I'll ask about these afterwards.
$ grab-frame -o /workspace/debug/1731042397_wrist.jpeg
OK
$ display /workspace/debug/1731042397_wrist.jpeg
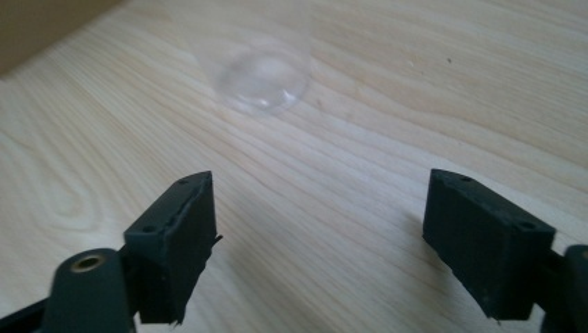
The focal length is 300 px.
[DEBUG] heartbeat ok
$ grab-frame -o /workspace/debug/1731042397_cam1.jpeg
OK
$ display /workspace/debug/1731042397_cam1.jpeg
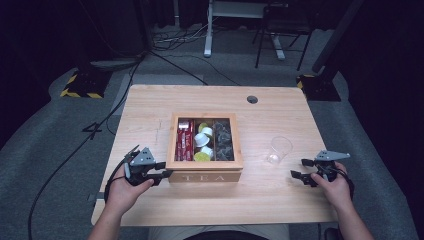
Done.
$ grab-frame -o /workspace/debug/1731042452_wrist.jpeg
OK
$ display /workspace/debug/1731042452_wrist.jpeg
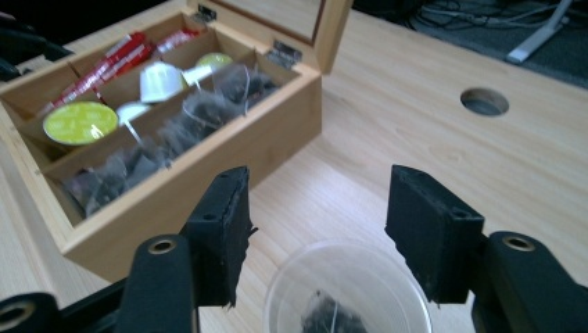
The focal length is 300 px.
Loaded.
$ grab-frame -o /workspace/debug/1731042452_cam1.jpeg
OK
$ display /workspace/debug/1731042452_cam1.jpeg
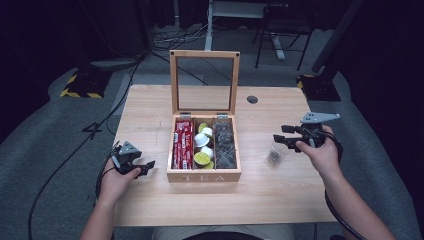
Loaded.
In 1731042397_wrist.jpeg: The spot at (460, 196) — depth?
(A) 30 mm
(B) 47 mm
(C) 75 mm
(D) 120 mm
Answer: (C) 75 mm
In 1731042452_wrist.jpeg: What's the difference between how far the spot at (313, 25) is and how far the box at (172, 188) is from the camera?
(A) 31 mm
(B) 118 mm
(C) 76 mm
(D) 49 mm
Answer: (D) 49 mm
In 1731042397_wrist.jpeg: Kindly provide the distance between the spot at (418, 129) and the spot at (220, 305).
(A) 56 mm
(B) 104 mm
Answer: (B) 104 mm
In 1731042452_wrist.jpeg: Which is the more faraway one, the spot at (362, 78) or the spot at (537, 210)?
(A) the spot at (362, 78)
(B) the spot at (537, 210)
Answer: (A) the spot at (362, 78)
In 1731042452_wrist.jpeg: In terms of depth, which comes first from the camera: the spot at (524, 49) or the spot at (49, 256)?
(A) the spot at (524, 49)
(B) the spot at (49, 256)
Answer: (B) the spot at (49, 256)
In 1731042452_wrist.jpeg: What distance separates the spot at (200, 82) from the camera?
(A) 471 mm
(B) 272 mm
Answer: (B) 272 mm
